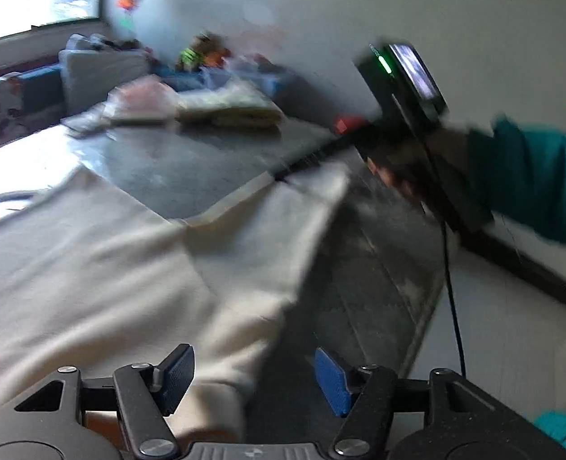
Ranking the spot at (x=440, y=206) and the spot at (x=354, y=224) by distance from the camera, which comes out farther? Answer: Of the spot at (x=440, y=206) and the spot at (x=354, y=224), the more distant from the viewpoint is the spot at (x=354, y=224).
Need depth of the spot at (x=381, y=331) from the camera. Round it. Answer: The distance between the lens and the spot at (x=381, y=331) is 22 cm.
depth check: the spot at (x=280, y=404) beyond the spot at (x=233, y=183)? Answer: no
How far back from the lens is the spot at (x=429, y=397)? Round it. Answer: The distance from the camera to the spot at (x=429, y=397) is 8 cm.
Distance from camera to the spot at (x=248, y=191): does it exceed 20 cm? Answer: yes
